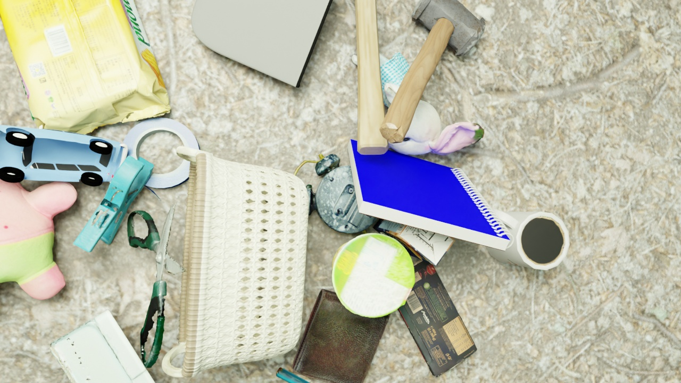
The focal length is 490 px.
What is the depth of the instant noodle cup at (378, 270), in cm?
62.0
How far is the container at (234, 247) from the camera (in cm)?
56.4
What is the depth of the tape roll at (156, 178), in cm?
62.8
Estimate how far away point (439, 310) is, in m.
0.670
